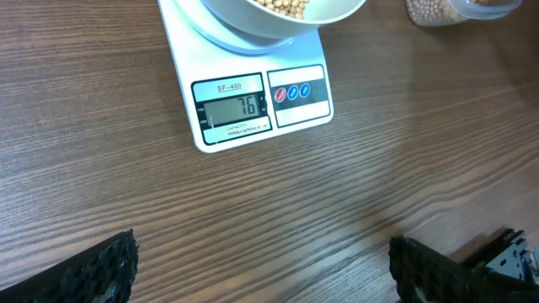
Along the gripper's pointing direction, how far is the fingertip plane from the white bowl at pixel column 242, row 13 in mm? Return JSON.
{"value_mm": 136}
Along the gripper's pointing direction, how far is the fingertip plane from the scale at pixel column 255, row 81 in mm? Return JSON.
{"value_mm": 185}
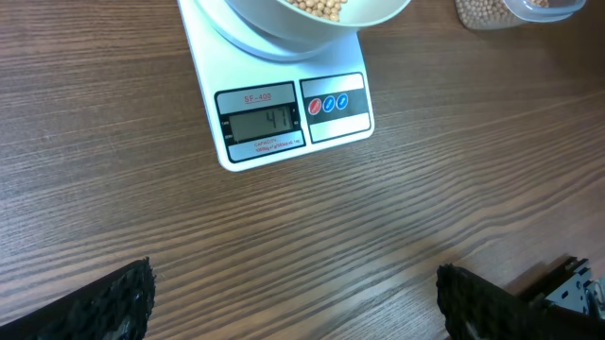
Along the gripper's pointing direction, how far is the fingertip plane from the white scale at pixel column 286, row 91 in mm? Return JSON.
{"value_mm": 185}
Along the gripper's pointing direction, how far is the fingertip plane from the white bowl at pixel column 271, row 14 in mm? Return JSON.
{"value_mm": 136}
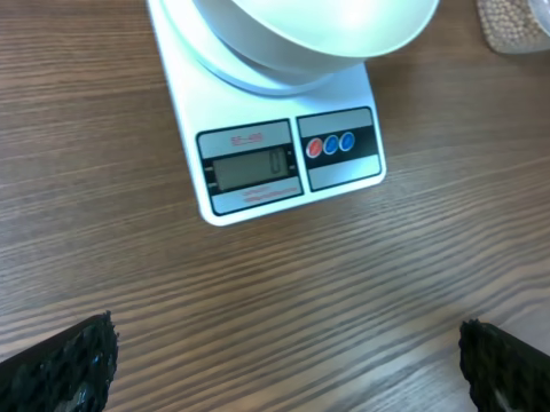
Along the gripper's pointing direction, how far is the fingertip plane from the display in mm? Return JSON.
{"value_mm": 164}
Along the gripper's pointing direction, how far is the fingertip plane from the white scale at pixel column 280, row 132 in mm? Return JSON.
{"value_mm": 184}
